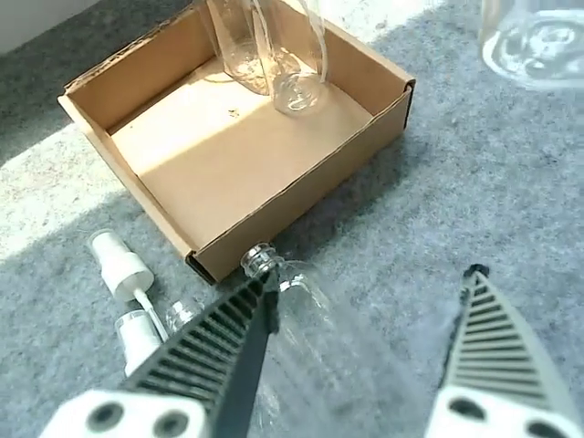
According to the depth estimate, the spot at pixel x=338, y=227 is 9.1 inches from the camera.
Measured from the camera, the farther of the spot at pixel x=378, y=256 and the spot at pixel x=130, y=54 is the spot at pixel x=130, y=54.
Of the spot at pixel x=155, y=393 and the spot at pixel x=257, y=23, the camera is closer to the spot at pixel x=155, y=393.
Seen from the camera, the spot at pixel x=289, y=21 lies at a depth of 10.6 inches.
